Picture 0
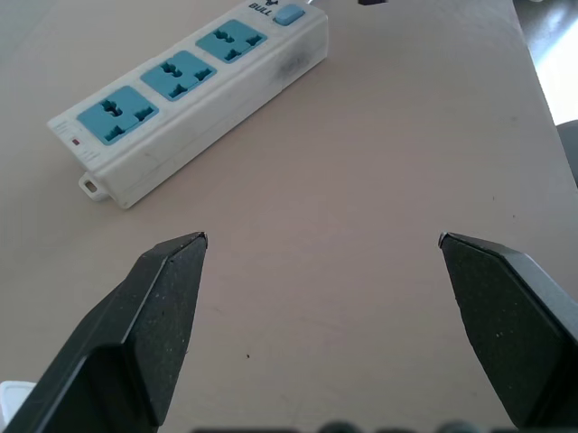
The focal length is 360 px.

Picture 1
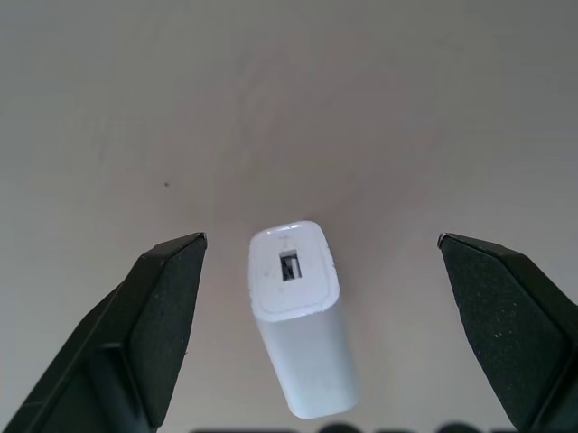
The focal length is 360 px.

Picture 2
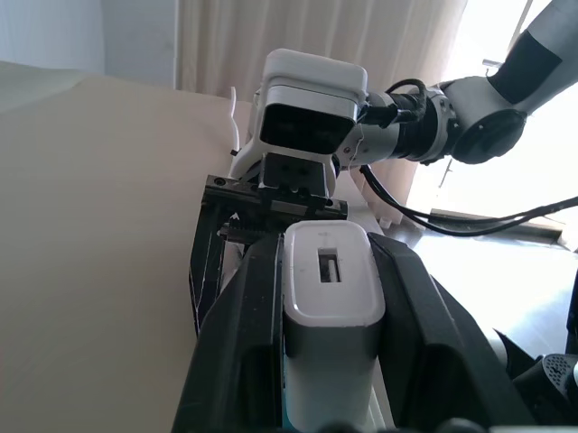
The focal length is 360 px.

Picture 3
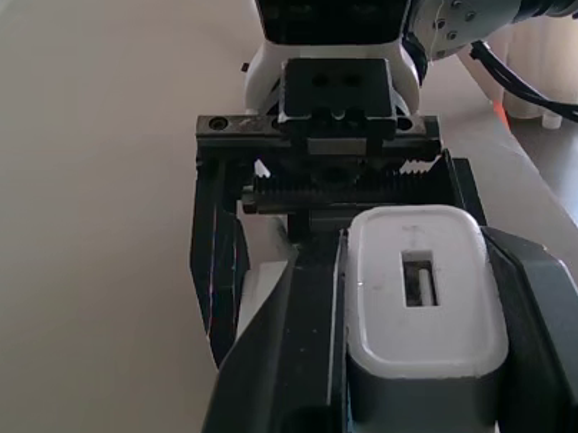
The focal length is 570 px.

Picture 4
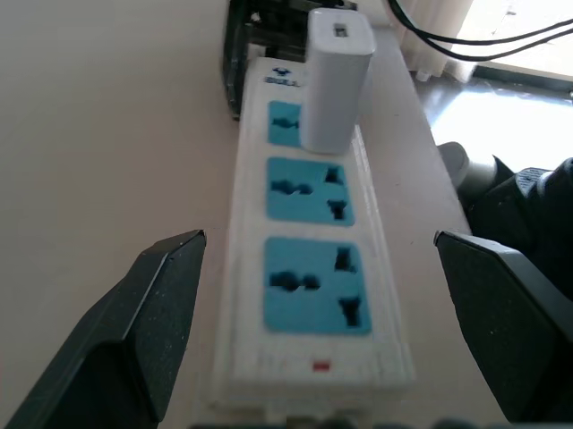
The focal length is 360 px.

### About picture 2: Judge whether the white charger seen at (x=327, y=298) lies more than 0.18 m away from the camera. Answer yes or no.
no

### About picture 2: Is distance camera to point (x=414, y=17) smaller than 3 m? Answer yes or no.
yes

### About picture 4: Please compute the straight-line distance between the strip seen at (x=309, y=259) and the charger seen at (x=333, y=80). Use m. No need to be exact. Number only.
0.07

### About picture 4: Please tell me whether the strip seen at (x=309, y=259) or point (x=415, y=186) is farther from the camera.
point (x=415, y=186)

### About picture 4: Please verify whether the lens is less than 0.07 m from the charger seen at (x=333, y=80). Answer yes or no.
no

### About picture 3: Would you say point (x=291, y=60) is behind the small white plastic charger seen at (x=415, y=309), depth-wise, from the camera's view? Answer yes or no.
yes

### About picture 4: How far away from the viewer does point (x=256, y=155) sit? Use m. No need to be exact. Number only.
0.15

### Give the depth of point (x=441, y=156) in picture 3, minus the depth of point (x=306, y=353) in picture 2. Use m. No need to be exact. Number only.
0.11

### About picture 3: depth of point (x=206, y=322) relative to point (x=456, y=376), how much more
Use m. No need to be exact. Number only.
0.08

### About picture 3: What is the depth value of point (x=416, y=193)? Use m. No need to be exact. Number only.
0.19

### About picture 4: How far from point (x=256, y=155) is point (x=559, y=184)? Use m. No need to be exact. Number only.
0.27

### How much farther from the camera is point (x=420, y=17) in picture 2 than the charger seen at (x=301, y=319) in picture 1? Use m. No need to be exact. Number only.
1.22

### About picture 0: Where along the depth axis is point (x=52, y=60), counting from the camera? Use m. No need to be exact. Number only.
0.28

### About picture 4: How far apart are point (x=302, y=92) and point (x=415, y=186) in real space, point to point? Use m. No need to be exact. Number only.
0.09

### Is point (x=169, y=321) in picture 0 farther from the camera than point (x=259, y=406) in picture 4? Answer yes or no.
no

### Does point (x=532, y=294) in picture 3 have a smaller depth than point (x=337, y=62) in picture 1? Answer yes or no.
yes

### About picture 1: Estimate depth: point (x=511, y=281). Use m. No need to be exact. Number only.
0.07

